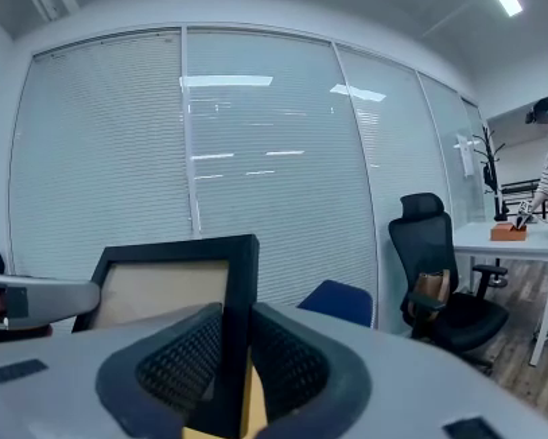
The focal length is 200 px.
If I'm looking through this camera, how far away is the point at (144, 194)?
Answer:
About 80.9 cm from the camera.
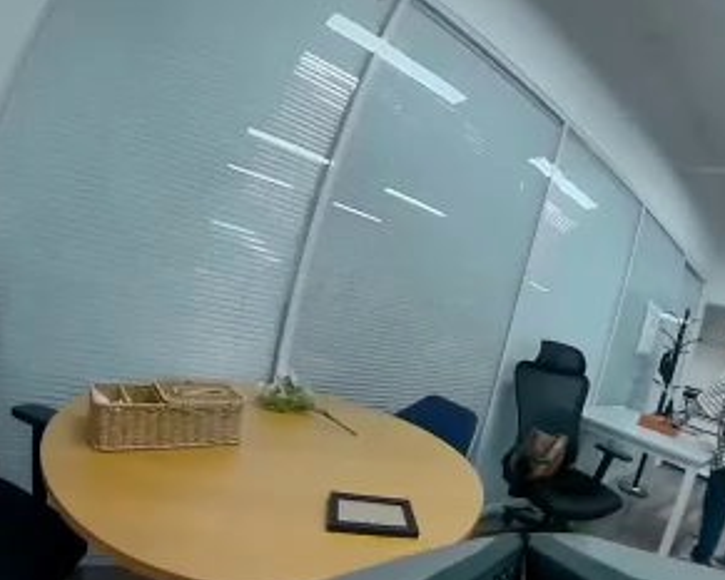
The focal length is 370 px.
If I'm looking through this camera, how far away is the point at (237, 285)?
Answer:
About 129.3 cm from the camera.
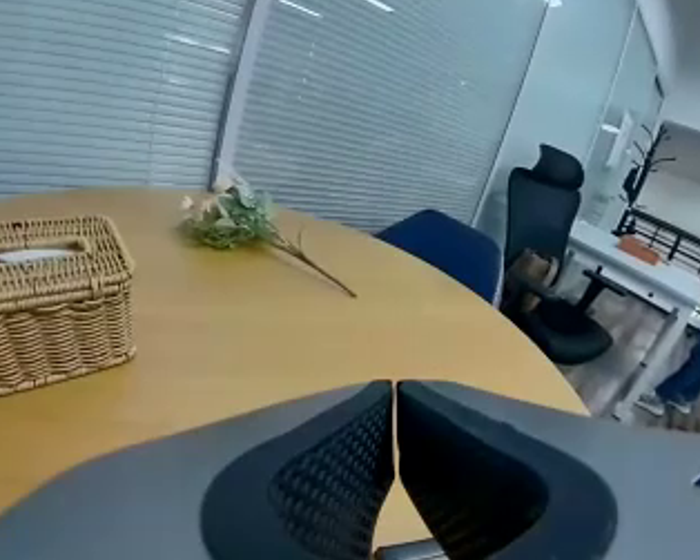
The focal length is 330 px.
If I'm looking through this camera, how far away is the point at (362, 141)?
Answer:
About 90.6 cm from the camera.
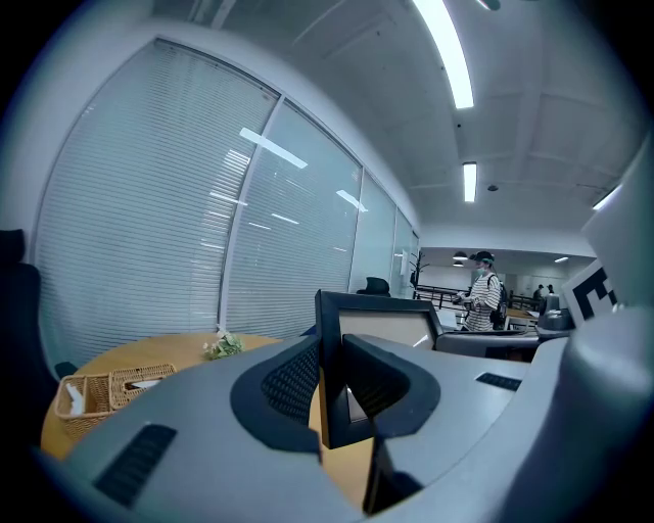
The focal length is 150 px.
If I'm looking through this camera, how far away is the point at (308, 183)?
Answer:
About 103.3 cm from the camera.
